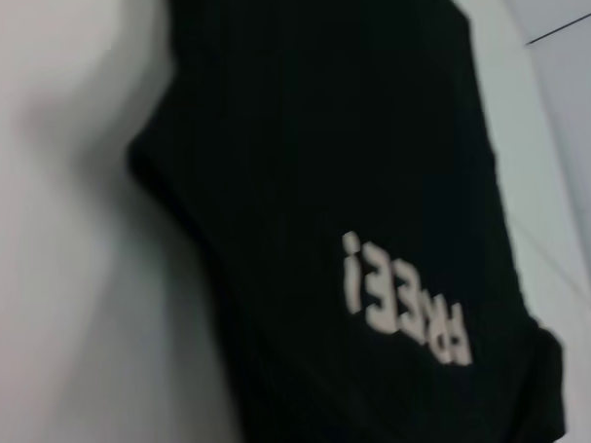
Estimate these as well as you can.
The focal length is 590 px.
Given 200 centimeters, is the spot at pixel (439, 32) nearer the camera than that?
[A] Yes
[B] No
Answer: A
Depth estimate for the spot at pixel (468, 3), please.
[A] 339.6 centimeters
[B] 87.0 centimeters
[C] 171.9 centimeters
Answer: B
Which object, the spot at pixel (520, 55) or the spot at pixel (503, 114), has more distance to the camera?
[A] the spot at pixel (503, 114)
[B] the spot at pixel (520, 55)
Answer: B
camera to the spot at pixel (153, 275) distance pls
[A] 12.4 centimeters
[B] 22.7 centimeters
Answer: B
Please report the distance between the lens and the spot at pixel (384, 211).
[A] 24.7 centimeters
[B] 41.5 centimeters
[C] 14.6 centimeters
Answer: B
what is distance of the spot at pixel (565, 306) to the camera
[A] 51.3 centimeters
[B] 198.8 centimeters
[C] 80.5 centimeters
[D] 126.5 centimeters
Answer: C
